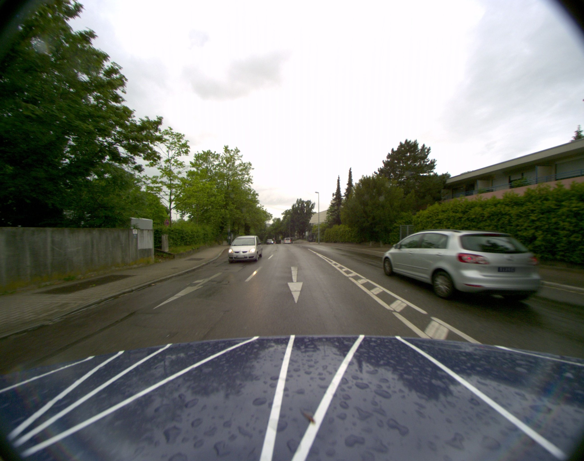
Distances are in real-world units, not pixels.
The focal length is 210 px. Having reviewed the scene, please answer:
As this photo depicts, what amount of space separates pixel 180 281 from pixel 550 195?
592 inches

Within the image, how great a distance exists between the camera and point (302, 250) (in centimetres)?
1993

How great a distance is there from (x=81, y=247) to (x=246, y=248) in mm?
6681

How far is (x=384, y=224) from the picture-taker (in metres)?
19.0

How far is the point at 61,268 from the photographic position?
6.59 meters

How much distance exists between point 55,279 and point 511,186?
29057 mm

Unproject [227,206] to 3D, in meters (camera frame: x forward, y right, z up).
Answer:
(30.97, -9.88, 3.92)

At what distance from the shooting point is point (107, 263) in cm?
819

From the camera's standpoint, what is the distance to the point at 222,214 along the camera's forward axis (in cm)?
2982

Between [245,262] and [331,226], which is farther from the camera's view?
[331,226]

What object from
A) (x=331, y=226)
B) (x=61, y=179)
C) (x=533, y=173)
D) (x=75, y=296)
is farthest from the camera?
(x=331, y=226)

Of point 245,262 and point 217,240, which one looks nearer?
point 245,262

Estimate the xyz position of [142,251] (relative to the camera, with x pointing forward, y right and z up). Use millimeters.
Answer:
(10006, -7370, -900)

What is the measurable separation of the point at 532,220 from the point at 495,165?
15.5 m

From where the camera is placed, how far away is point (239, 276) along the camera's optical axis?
27.6 ft

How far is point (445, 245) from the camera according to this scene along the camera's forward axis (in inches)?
189

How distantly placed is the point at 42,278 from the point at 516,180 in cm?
3119

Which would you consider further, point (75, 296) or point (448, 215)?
point (448, 215)

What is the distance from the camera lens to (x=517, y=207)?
9119 mm

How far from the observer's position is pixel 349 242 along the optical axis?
103ft

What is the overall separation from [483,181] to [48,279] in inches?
1232

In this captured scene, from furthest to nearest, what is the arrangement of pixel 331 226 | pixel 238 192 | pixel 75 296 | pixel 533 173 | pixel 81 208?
pixel 331 226 → pixel 238 192 → pixel 533 173 → pixel 81 208 → pixel 75 296

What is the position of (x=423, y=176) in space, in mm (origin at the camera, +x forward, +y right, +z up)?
(24132, 15355, 6661)
